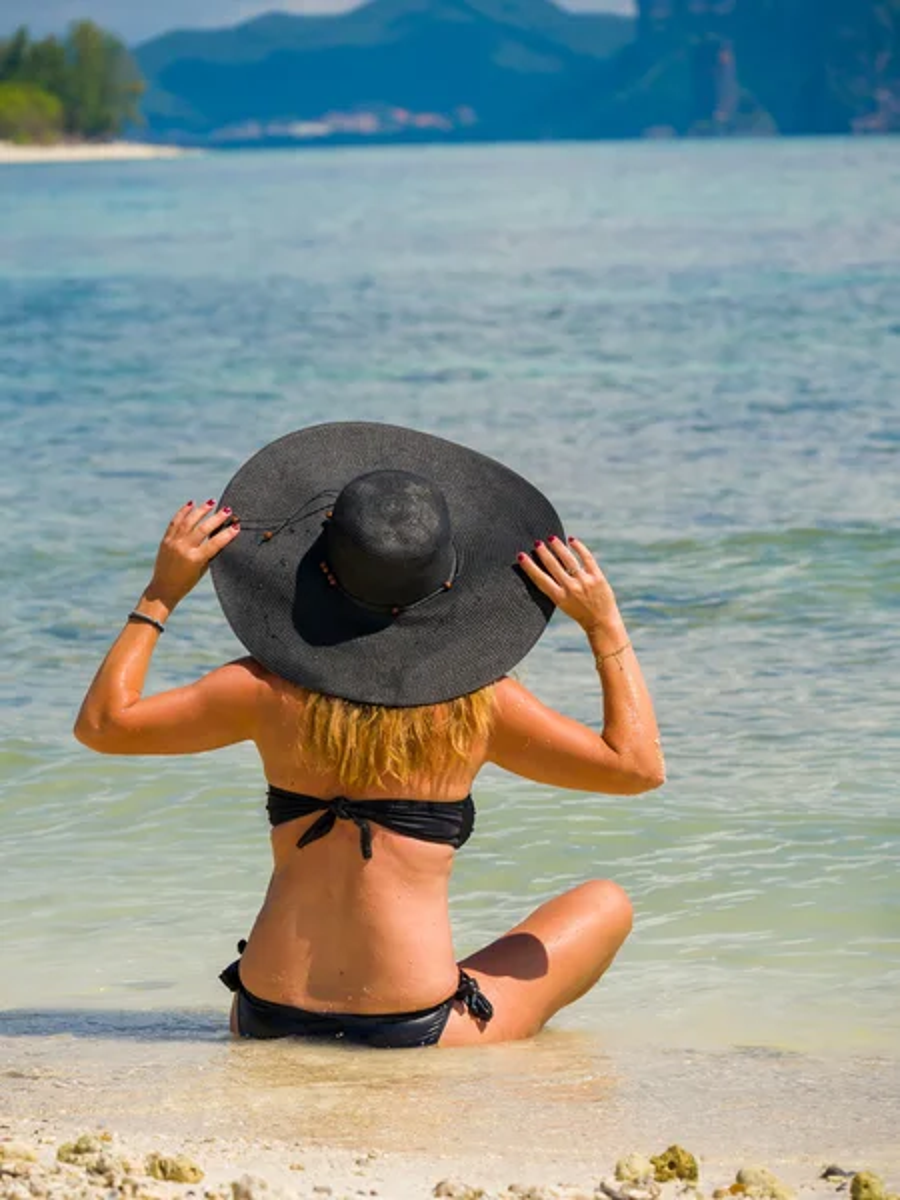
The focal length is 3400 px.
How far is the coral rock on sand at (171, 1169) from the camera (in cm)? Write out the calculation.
Edges: (145, 1166), (202, 1171)
Physical size ~ 8.6 cm
Size in the image = sqrt((202 - 145)**2 + (1171 - 1166)**2) = 57 px
Depth = focal length * physical size / size in the image = 3400 * 8.6 / 57 = 513.0 cm
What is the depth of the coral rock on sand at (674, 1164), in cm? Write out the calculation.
Edges: (650, 1164), (698, 1164)
Physical size ~ 7.4 cm
Size in the image = 698 - 650 = 48 px
Depth = focal length * physical size / size in the image = 3400 * 7.4 / 48 = 524.2 cm
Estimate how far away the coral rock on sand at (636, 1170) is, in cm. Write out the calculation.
Edges: (614, 1169), (654, 1169)
Physical size ~ 6.0 cm
Size in the image = 654 - 614 = 40 px
Depth = focal length * physical size / size in the image = 3400 * 6.0 / 40 = 510.0 cm
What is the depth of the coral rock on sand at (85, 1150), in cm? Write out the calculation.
Edges: (58, 1160), (108, 1139)
Physical size ~ 8.3 cm
Size in the image = sqrt((108 - 58)**2 + (1160 - 1139)**2) = 54 px
Depth = focal length * physical size / size in the image = 3400 * 8.3 / 54 = 522.6 cm
